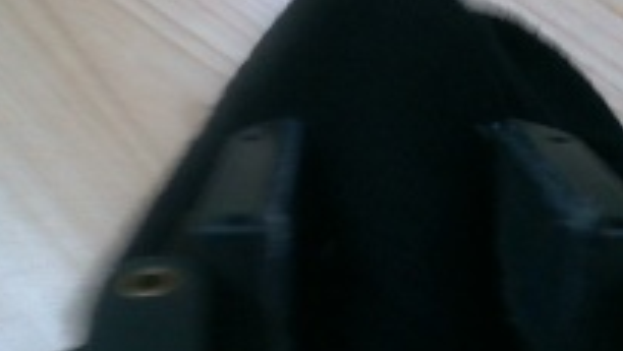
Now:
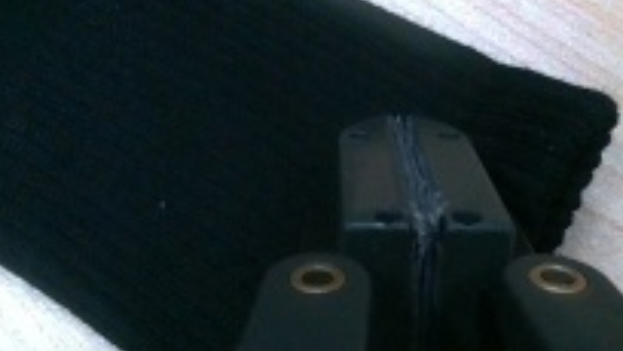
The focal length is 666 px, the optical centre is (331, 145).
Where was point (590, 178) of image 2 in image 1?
moved
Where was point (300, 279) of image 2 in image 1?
on the gripper
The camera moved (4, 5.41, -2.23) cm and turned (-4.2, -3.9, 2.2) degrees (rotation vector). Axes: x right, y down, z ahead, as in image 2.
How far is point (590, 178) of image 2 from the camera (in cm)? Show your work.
In image 1: it moved, so can't triangulate
Estimated depth ≈ 9.8 cm
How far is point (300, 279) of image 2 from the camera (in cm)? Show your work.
In image 1: it moves with the camera, so can't triangulate
Estimated depth ≈ 7.2 cm
